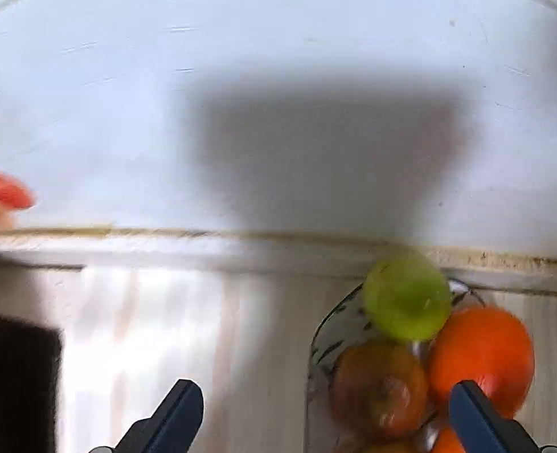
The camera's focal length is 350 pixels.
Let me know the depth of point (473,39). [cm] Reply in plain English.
The range from the camera to point (473,39) is 8.6 centimetres.
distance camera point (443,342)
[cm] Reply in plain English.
Seen from the camera, point (443,342) lies at a depth of 19.1 centimetres.
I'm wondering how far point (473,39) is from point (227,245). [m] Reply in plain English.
The direct distance between point (227,245) and point (473,39) works out to 0.195 metres.
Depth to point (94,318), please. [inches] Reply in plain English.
The distance between the lens and point (94,318) is 10.2 inches.
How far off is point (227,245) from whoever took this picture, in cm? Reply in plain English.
Point (227,245) lies at roughly 24.0 centimetres from the camera.
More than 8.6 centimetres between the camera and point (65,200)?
yes
